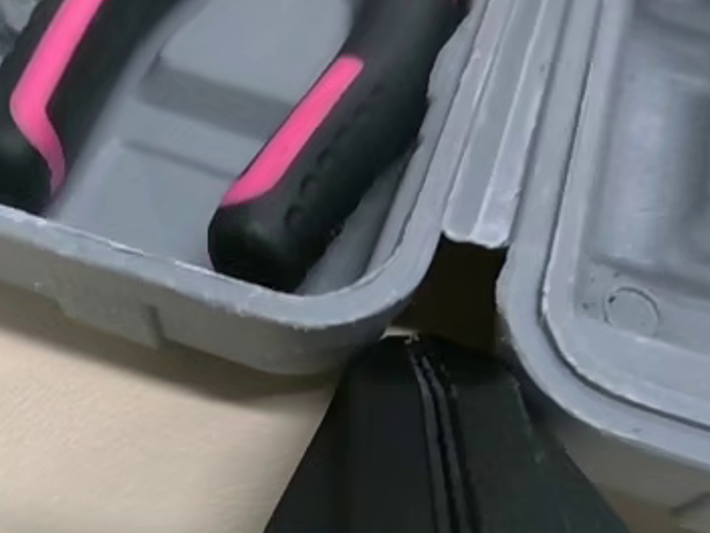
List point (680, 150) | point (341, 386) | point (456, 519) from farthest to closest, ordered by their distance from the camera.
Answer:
point (680, 150), point (341, 386), point (456, 519)

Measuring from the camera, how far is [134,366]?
0.308ft

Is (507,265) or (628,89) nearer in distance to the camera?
(507,265)

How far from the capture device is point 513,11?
115mm

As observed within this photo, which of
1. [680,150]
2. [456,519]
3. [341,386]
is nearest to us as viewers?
[456,519]

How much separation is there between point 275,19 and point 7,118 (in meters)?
0.046

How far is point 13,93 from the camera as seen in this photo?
0.311ft

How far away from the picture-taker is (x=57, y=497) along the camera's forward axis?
0.278 ft

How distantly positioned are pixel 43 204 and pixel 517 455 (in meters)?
0.066

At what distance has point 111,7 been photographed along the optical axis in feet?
0.350

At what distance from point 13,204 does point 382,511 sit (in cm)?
6.0

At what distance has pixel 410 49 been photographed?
10.8 cm

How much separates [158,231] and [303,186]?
0.024m

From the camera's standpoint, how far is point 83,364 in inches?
3.66

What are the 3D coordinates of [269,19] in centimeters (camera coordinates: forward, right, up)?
(12.2, -1.3, 3.8)

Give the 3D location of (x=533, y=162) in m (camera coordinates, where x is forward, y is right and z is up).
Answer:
(0.097, 0.022, 0.013)

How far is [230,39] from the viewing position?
11.9cm

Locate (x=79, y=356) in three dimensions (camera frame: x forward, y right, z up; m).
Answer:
(0.094, -0.033, -0.011)

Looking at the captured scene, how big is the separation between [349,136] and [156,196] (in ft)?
0.093

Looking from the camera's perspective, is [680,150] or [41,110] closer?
[41,110]

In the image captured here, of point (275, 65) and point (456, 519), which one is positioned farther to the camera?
point (275, 65)

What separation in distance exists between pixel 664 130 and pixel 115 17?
0.263ft

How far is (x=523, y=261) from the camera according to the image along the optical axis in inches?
3.49
